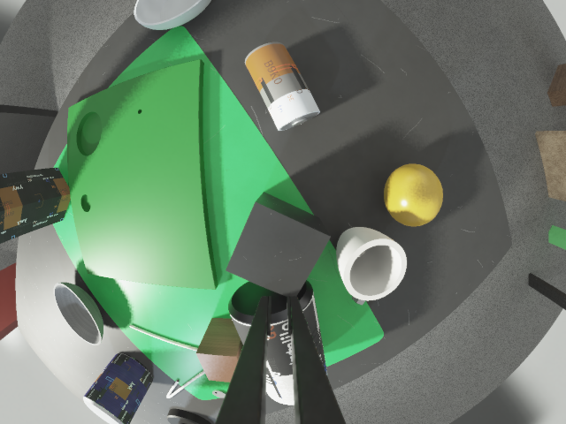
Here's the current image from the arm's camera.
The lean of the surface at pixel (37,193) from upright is 0 deg.
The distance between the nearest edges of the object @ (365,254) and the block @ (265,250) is 1.6 cm.
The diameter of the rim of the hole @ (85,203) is 2.0 cm.
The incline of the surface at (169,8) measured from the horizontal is 0 deg.
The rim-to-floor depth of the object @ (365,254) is 5.0 cm.
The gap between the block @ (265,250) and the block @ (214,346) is 7.4 cm.
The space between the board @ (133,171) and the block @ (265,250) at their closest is 2.6 cm.
